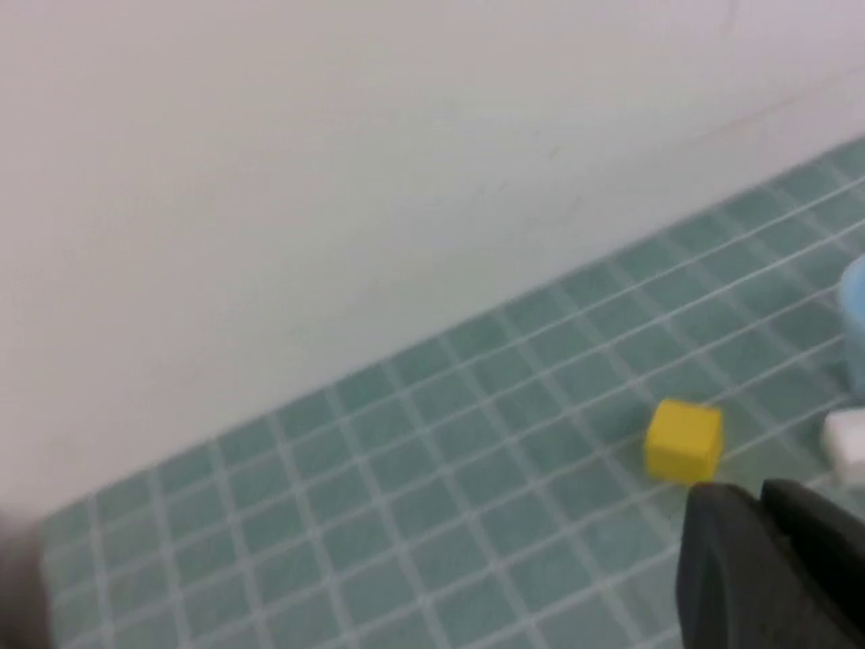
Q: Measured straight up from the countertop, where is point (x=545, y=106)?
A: Its height is 14.9 cm.
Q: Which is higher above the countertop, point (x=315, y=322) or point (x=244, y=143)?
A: It's point (x=244, y=143).
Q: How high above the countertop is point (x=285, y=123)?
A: It's 21.3 cm up.
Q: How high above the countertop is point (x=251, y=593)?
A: Its height is 0.0 cm.
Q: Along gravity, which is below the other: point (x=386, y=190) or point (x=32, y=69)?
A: Point (x=386, y=190) is lower.
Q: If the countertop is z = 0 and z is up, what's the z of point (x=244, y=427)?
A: Its height is 0.0 cm.
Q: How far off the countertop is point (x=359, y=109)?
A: Its height is 20.2 cm.
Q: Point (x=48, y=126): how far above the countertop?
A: It's 26.5 cm up.
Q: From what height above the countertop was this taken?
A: The camera is at 43.8 cm.
